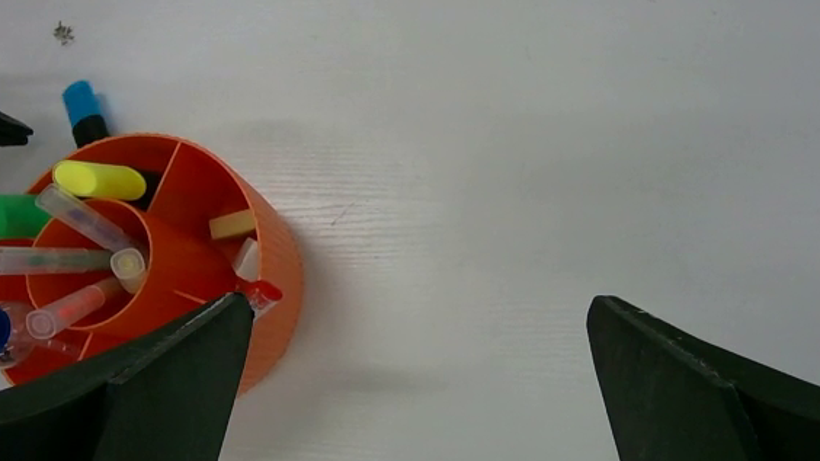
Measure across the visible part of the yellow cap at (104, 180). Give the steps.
Actual span ≈ 4.2 cm
Opposite edges: (52, 177), (146, 184)
Apparent span = √((146 - 52)² + (184 - 177)²) = 94 px
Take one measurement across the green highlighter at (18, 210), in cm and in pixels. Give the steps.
Actual span ≈ 2.2 cm
Opposite edges: (18, 195), (18, 237)
Apparent span = 237 - 195 = 42 px
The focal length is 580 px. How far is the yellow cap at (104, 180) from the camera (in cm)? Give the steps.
Distance from the camera = focal length × actual span / apparent span = 580 × 4.2 / 94 = 25.9 cm
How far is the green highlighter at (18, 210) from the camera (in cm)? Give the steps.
Distance from the camera = focal length × actual span / apparent span = 580 × 2.2 / 42 = 30.4 cm
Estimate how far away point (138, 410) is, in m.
0.09
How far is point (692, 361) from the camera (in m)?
0.10
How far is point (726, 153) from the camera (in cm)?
35.8
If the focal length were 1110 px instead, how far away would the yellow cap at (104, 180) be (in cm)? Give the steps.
Distance from the camera = focal length × actual span / apparent span = 1110 × 4.2 / 94 = 49.6 cm
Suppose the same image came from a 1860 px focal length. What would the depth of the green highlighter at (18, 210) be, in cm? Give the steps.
Distance from the camera = focal length × actual span / apparent span = 1860 × 2.2 / 42 = 97.4 cm
